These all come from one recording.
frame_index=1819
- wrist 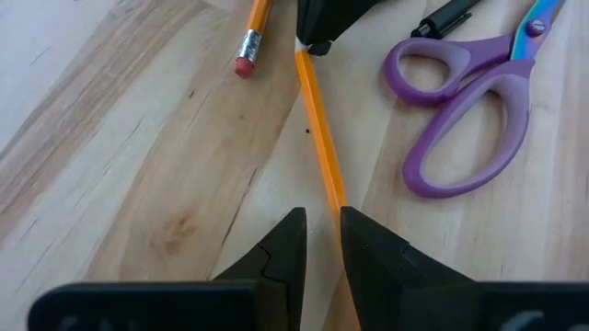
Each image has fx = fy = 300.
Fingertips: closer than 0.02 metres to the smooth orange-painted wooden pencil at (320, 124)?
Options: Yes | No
No

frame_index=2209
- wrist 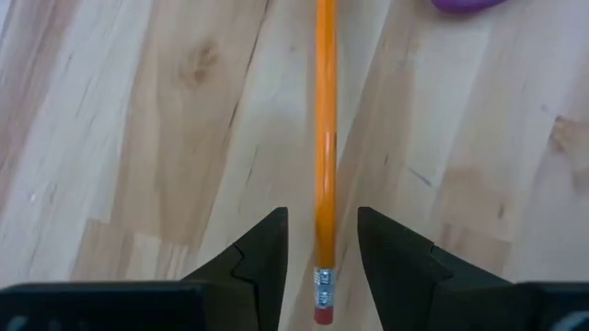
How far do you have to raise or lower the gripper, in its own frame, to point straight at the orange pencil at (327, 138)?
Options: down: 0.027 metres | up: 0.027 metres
up: 0.027 metres

